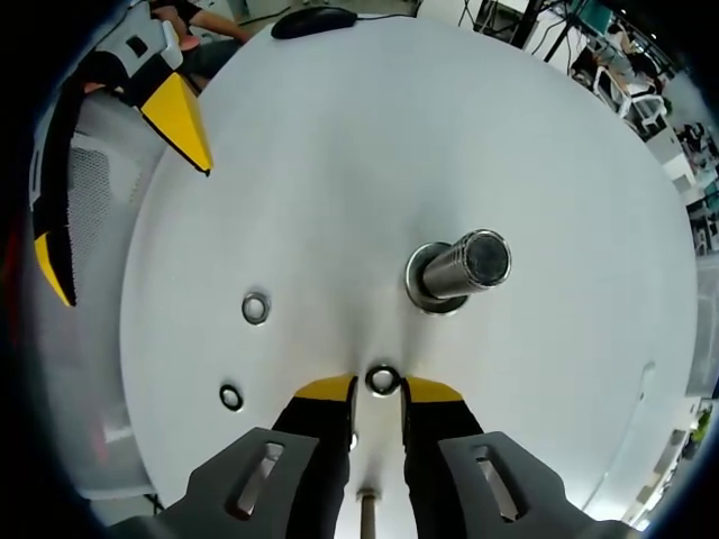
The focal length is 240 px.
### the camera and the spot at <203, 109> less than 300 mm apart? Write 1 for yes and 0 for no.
1

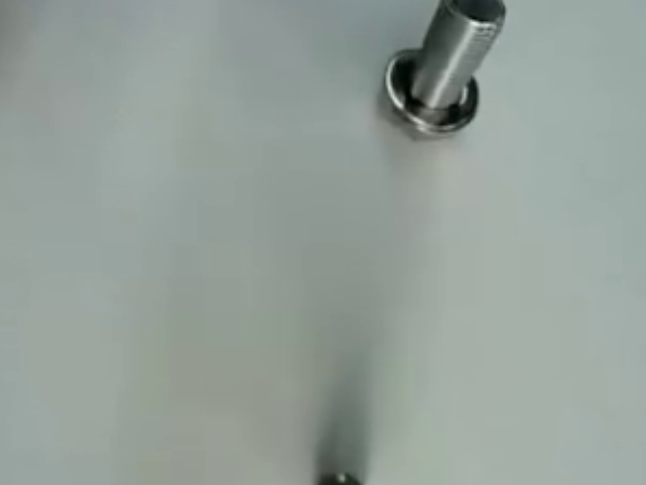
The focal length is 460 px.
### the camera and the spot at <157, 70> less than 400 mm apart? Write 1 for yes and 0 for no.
1

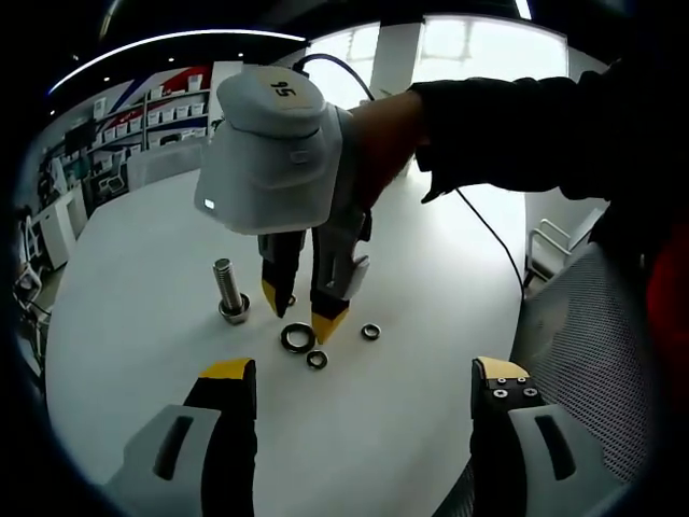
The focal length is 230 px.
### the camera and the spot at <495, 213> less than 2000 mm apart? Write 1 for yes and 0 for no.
1

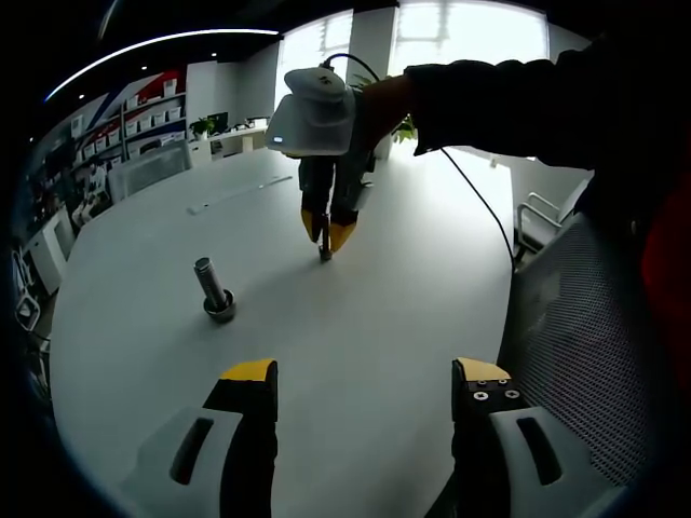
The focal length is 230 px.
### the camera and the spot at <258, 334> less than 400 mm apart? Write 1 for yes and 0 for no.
1

